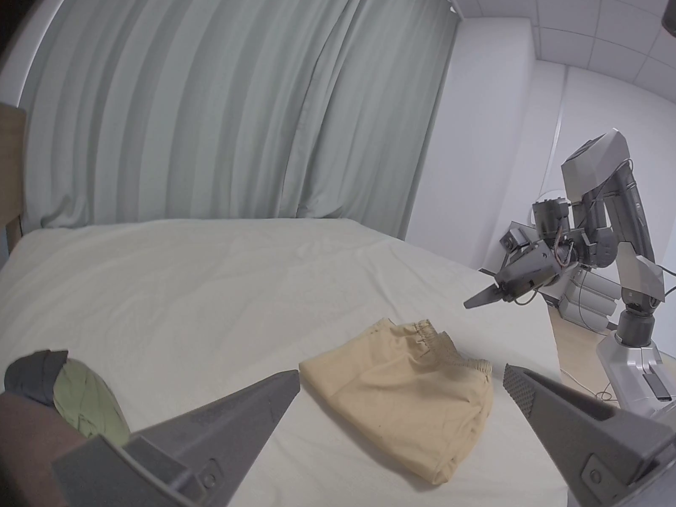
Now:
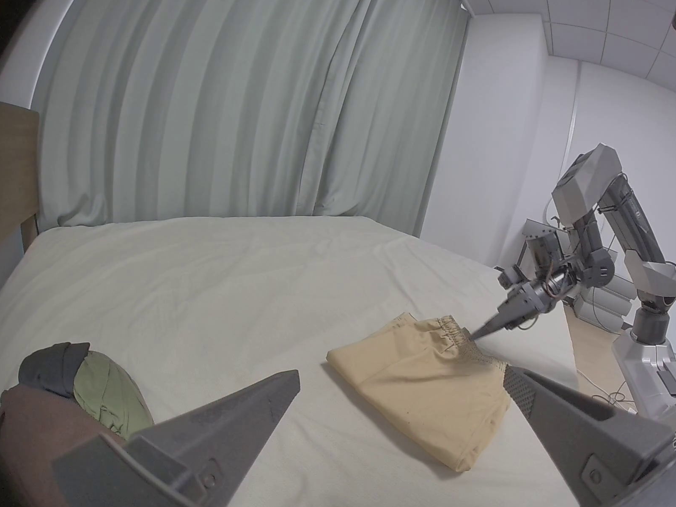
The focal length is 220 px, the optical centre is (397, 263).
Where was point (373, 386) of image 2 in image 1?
[346, 396]
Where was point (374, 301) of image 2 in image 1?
[354, 306]
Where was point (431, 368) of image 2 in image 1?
[405, 376]
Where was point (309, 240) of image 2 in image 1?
[290, 243]
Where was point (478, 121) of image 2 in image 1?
[464, 123]
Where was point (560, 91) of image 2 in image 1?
[546, 95]
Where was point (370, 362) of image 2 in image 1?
[346, 370]
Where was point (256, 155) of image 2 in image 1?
[238, 156]
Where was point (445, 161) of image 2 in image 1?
[431, 163]
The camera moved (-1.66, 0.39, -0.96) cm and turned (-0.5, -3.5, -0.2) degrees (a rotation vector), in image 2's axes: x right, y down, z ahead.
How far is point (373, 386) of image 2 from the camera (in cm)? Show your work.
In image 1: (346, 396)
Lens distortion: too large to triangulate
Depth ≈ 26.8 cm
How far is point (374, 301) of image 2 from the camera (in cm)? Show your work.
In image 1: (354, 306)
Lens distortion: small
With the camera's turn undone = (354, 306) rotated by (0.5, 3.5, 0.2) degrees = (368, 303)
Disparity in x = 368 - 374 = -6 px, too small to triangulate
Depth ≈ 53.4 cm
